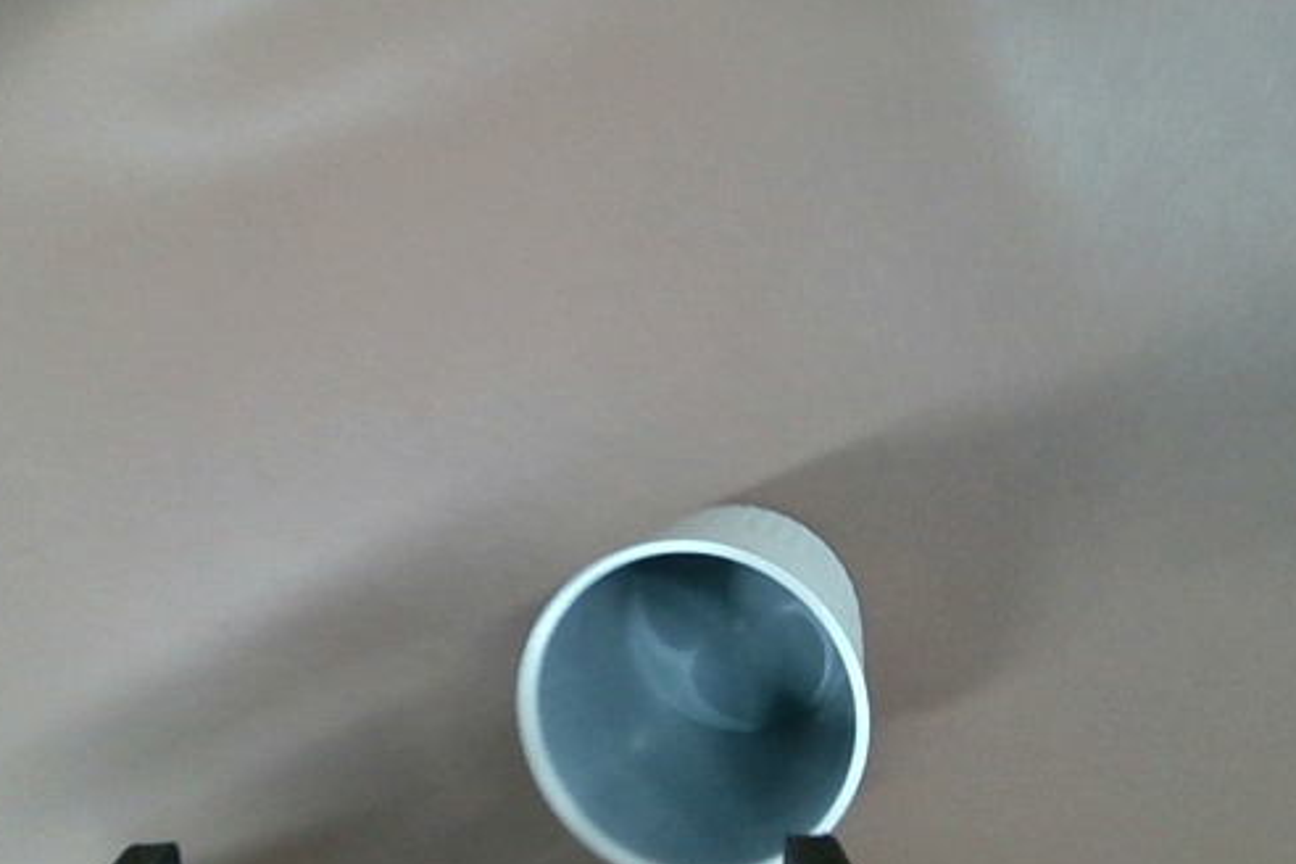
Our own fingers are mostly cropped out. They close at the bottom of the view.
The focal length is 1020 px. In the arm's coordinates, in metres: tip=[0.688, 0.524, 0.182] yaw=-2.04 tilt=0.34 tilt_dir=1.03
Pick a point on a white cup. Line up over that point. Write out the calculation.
White cup: at (694, 717)
Spot straight below the gripper: (694, 622)
Offset right in the picture ≈ 0.000 m
Offset up in the picture ≈ -0.029 m
Picture right, in the arm's axes = (cos(yaw), sin(yaw)) = (cos(-2.04), sin(-2.04)) = (-0.452, -0.892)
Picture up, in the arm's axes = (-sin(yaw), cos(yaw)) = (0.892, -0.452)
Move = offset right × picture right + offset up × picture up = 0.000 × (-0.452, -0.892) + (-0.029) × (0.892, -0.452) = (-0.026, 0.013) m
Target = tip + move = (0.688, 0.524) + (-0.026, 0.013) = (0.662, 0.537) m
Distance to move = √((-0.026)² + 0.013²) = 0.029 m
Lined up before moving (within 0.02 m)? 0.029 ≥ 0.02, so no
